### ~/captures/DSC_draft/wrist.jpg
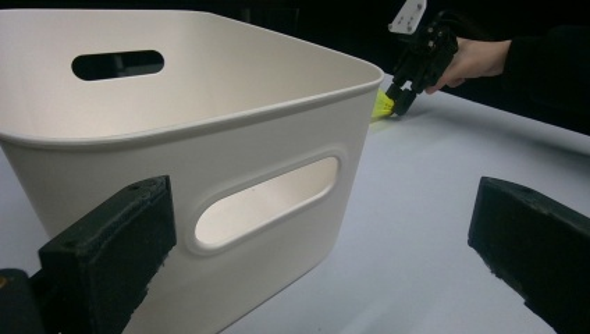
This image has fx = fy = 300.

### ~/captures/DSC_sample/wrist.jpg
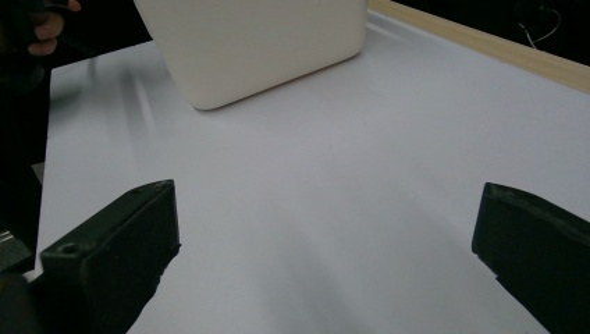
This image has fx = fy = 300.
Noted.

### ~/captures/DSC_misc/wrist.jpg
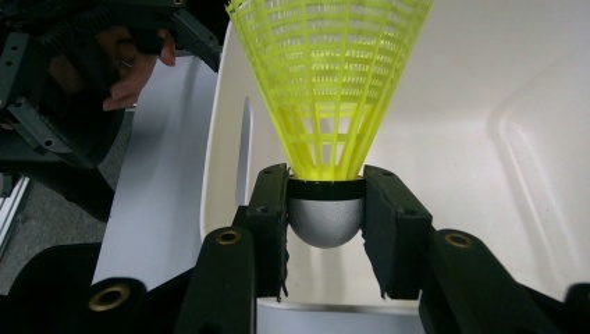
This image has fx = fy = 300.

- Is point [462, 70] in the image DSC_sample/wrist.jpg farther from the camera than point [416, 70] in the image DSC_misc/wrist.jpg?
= yep
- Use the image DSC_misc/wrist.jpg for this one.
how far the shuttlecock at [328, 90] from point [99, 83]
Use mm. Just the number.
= 228
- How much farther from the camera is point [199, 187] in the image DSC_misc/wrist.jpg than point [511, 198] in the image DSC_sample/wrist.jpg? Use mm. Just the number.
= 213
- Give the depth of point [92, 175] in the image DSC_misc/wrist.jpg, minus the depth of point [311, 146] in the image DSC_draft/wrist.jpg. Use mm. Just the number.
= 202
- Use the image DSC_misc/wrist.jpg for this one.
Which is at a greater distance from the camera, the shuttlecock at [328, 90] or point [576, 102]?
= point [576, 102]
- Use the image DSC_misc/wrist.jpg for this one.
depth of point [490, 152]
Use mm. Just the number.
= 276
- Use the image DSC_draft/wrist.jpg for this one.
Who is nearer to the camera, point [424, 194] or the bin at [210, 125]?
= bin at [210, 125]
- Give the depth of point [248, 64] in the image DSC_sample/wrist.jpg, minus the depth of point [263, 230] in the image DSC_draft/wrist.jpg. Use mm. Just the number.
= 164
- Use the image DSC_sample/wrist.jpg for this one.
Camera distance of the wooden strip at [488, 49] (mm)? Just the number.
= 380
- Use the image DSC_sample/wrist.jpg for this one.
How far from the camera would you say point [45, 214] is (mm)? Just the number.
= 267
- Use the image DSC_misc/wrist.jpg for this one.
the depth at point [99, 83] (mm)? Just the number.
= 235
